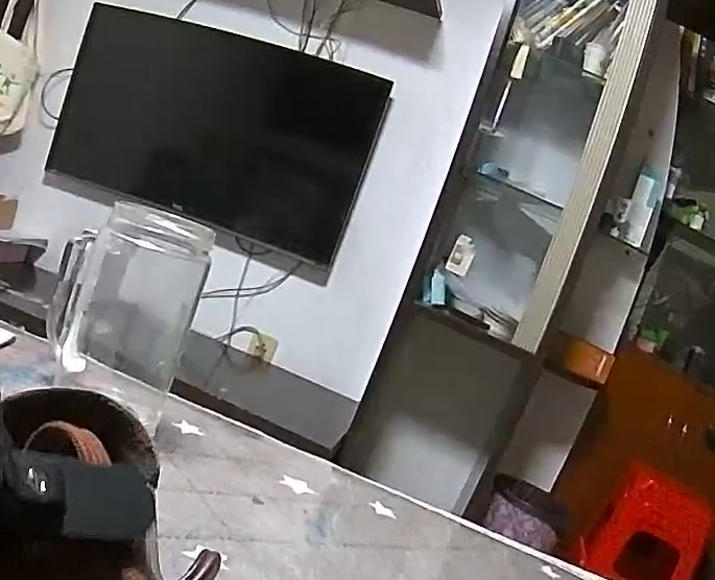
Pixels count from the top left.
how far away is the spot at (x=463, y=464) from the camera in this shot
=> roughly 2.3 metres
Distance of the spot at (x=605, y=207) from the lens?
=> roughly 2.0 metres
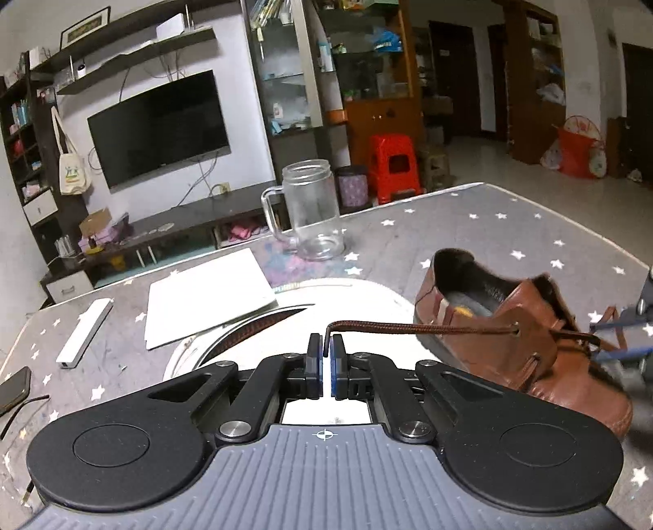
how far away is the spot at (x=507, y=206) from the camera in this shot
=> roughly 0.5 metres
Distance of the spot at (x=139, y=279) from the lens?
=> roughly 0.5 metres
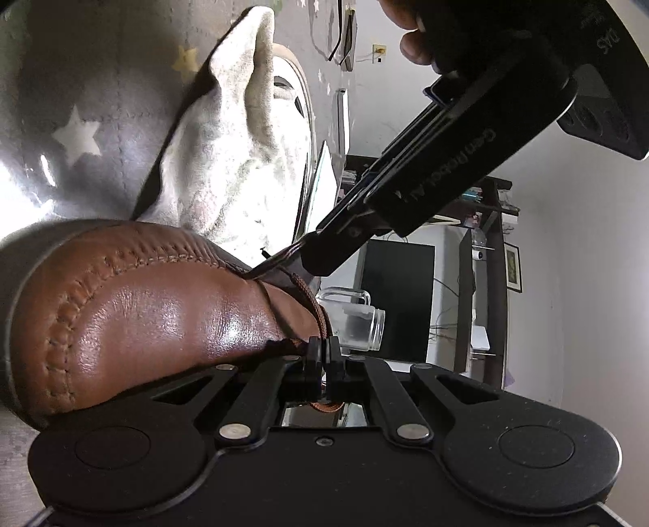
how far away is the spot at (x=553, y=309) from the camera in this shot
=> roughly 2.1 metres
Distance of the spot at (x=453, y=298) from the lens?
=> roughly 2.4 metres
